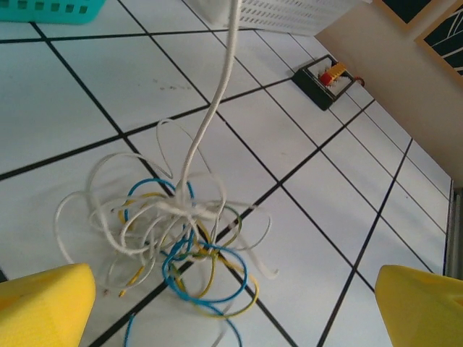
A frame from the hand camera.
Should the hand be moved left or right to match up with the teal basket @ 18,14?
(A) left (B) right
(A) left
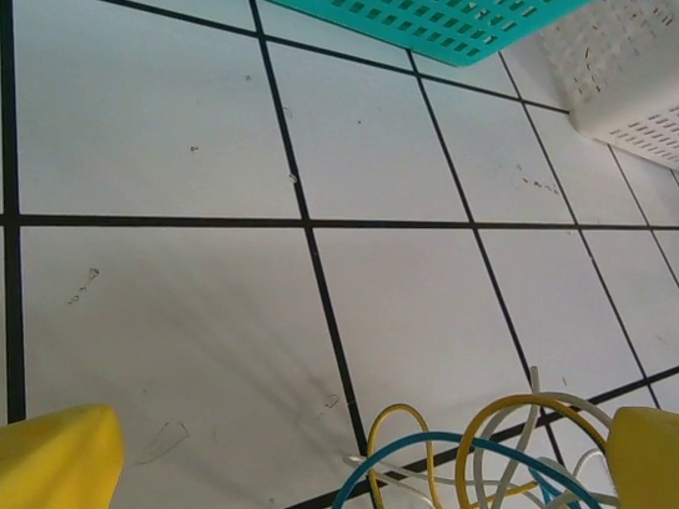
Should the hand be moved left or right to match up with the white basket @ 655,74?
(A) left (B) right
(B) right
